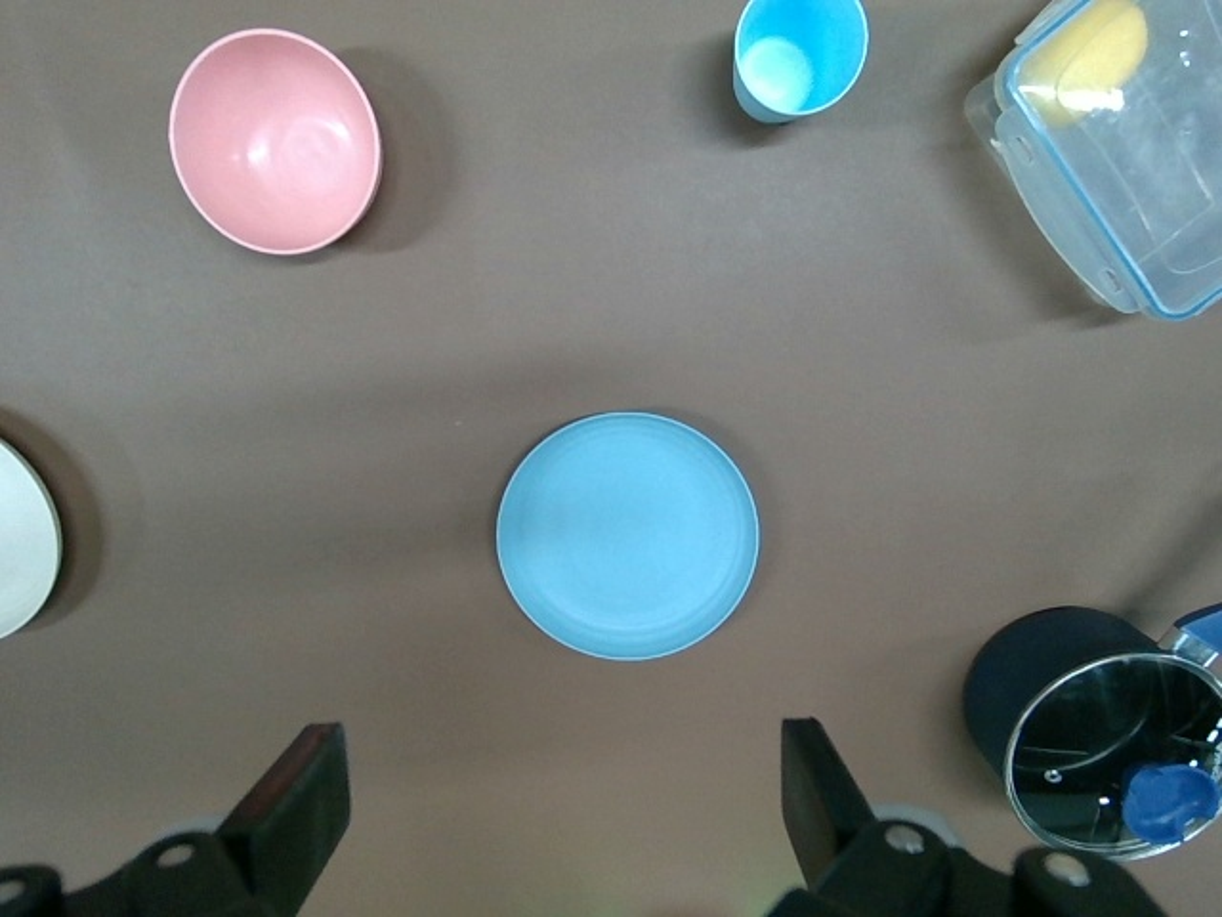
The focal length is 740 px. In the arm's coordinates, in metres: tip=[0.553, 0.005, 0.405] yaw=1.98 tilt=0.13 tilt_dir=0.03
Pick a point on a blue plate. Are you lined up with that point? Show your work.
Blue plate: at (625, 524)
Going straight down, the gripper lands at: (621, 414)
Error right in the image ~ 0.002 m
Error up in the image ~ -0.089 m
Image right, in the arm's axes = (cos(yaw), sin(yaw)) = (cos(1.98), sin(1.98)) = (-0.398, 0.917)
Image up, in the arm's axes = (-sin(yaw), cos(yaw)) = (-0.917, -0.398)
Move = error right * image right + error up * image up = 0.002 * (-0.398, 0.917) + (-0.089) * (-0.917, -0.398) = (0.081, 0.037) m
Goal = tip + move = (0.553, 0.005) + (0.081, 0.037) = (0.634, 0.042) m
Distance to move = sqrt(0.081**2 + 0.037**2) = 0.089 m
Lined up (within 0.02 m)? 0.089 >= 0.02, so no
